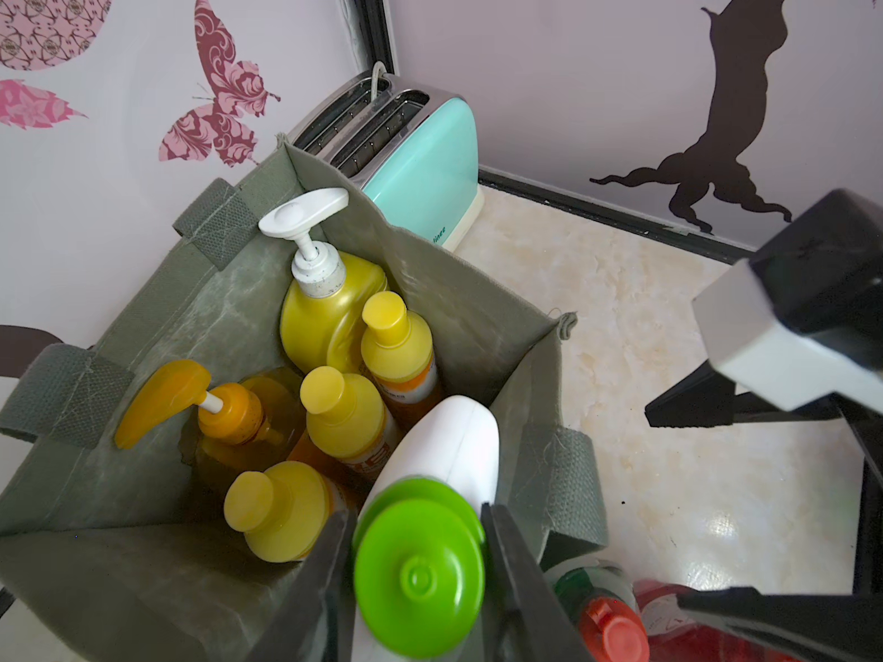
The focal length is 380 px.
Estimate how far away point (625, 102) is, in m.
0.504
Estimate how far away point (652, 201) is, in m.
0.586
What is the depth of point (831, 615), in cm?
12.2
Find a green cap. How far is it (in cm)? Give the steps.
Position in the image: (420, 570)
Edge pixels: (354, 568), (483, 568)
Span in pixels = 483 - 354 = 129 px
Real span ≈ 2.4 cm
Depth = focal length * real span / span in pixels = 380 * 2.4 / 129 = 7.1 cm
